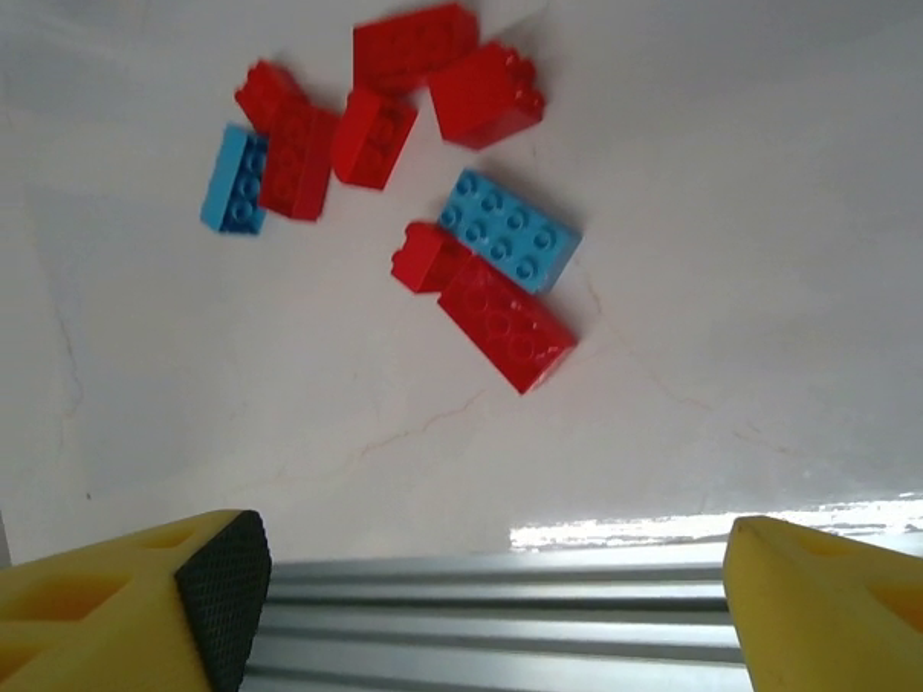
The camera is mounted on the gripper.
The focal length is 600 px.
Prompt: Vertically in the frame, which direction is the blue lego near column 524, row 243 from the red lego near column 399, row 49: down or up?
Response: down

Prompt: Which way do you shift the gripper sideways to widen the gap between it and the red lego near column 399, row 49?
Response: right

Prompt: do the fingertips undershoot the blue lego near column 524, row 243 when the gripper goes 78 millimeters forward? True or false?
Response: true

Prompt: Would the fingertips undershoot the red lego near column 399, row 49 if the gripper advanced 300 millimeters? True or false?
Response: false

